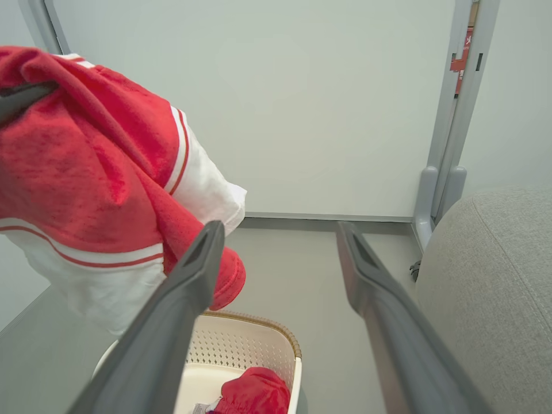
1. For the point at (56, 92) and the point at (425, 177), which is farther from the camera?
the point at (425, 177)
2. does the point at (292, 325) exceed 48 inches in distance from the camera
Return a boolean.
false
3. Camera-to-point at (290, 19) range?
24.5 inches
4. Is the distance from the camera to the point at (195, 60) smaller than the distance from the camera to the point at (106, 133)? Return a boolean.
false
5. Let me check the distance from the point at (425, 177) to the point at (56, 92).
30.5 inches
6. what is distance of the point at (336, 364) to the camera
21.7 inches
